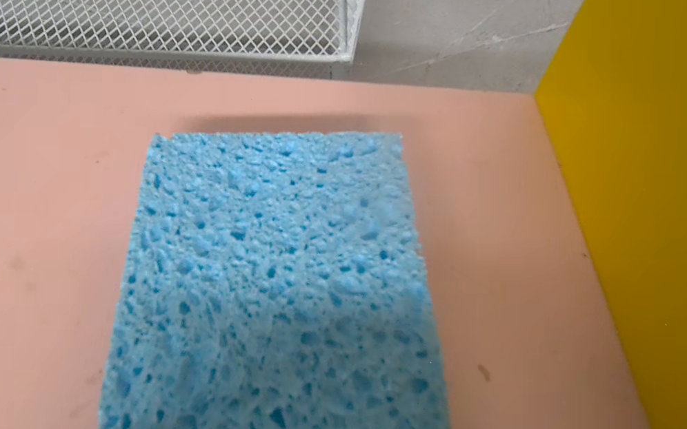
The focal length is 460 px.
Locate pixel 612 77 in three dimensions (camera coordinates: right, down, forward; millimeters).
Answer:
(74, -36, 147)

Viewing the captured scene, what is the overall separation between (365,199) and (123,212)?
72mm

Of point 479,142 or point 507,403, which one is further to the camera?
point 479,142

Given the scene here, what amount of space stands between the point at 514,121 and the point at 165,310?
0.452 feet

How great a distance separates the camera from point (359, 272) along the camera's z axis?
107mm

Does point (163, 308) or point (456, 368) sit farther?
point (456, 368)

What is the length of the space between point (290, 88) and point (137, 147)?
0.06 meters

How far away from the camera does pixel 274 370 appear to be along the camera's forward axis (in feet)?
0.30

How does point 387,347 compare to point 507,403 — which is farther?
point 507,403

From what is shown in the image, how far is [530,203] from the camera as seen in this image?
0.512 ft

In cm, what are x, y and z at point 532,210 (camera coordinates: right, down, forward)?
(5.6, -0.1, 15.4)

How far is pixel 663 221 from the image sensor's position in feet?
0.40

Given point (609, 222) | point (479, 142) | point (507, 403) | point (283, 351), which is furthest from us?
point (479, 142)

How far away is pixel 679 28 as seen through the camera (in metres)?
0.12

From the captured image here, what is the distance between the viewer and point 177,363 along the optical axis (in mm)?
88

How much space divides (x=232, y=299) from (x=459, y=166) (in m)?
0.09

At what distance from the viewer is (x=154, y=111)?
0.16 metres

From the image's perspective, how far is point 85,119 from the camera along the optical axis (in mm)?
152

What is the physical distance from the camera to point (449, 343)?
123mm

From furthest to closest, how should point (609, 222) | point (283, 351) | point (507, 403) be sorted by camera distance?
1. point (609, 222)
2. point (507, 403)
3. point (283, 351)

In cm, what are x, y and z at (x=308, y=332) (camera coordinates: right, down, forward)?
(-0.8, 2.3, 9.6)

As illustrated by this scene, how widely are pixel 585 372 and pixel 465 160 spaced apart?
69 millimetres

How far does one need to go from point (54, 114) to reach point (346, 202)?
111 mm
